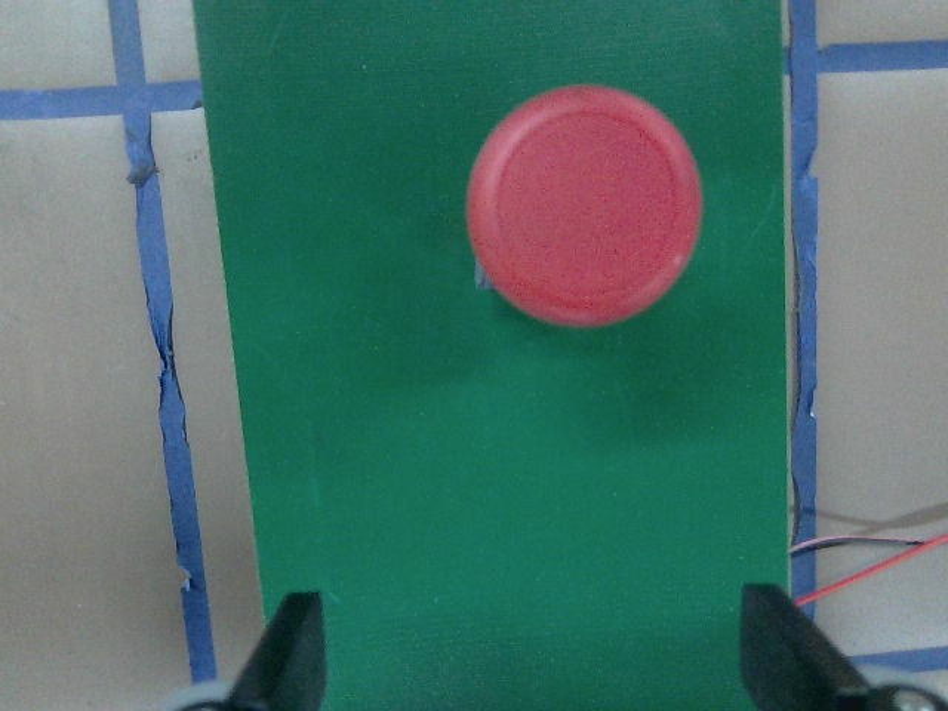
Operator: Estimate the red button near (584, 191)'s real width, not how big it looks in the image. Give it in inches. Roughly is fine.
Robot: 2 in
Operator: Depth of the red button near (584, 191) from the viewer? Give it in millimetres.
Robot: 159 mm
